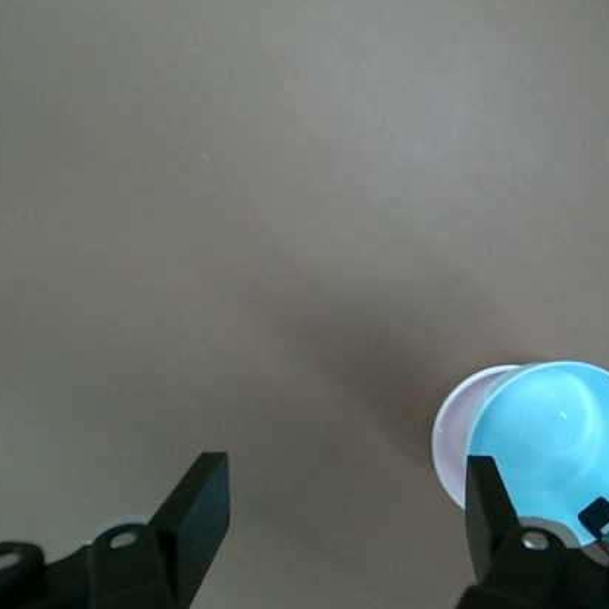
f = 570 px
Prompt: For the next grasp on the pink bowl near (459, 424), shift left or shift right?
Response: right

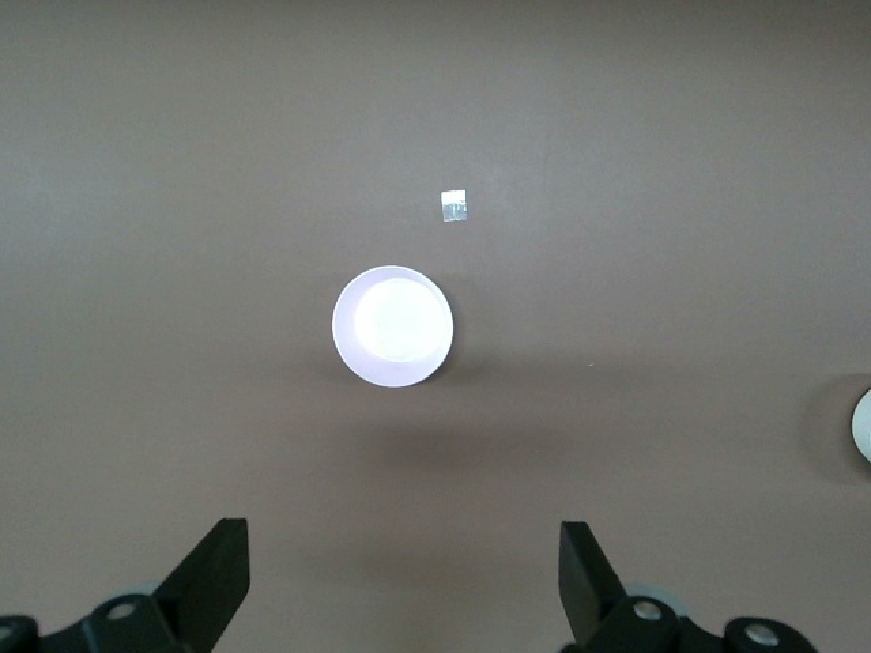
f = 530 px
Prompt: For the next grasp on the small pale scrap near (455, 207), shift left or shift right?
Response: right

